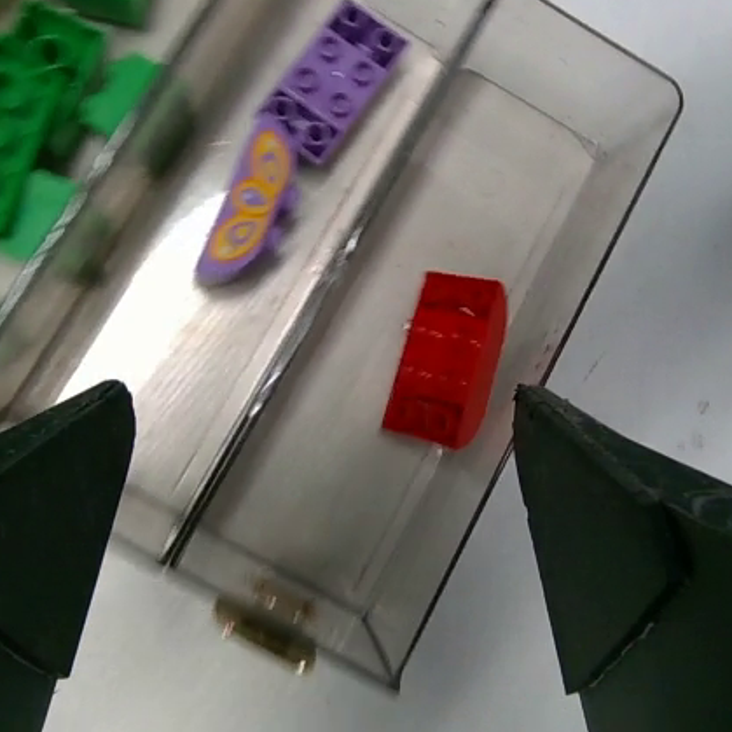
Suppose the picture is mirrored left-to-right. Is the small purple brick at x=262, y=186 then to the left or right of the red lego at x=456, y=332?
Answer:
Right
With y measured upward from the image's bottom edge, is the y of the red lego at x=456, y=332 greater than the y of the small purple brick at x=262, y=186?
Answer:
No
If this photo were mirrored horizontally, would the red lego at x=456, y=332 appear to the right or left of the small purple brick at x=262, y=186?
Answer:
Left
